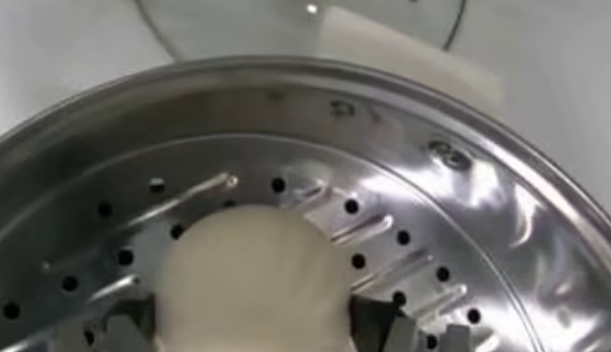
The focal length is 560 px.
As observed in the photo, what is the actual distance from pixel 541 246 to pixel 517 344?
0.055 meters

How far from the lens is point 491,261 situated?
256mm

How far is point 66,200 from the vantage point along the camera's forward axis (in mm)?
219

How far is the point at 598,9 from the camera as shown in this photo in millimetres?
523

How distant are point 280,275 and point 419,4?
317mm

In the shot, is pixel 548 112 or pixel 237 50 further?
pixel 548 112

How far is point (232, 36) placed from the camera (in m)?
0.421

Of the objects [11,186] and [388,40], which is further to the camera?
[388,40]

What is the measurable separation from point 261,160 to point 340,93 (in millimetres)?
62

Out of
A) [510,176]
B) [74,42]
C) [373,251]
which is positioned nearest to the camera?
[510,176]

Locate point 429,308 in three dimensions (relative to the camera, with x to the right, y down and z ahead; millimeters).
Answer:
(54, 58, 259)

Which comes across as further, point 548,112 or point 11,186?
point 548,112

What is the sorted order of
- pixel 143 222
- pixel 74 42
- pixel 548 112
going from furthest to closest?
pixel 548 112
pixel 74 42
pixel 143 222

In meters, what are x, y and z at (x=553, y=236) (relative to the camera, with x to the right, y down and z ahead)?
(0.090, 0.022, 0.220)

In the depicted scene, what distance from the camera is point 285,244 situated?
0.231 metres

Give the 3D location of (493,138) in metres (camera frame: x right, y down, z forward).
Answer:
(0.064, -0.013, 0.205)

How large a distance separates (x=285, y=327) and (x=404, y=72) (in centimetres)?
10.9

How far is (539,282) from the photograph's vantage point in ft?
0.789

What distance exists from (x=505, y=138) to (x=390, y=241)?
7.7cm

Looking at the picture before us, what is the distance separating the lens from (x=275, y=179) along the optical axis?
25.6cm

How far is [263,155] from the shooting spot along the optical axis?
0.251 metres

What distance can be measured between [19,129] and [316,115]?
11.3 centimetres

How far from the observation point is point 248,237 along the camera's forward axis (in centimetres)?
23.0
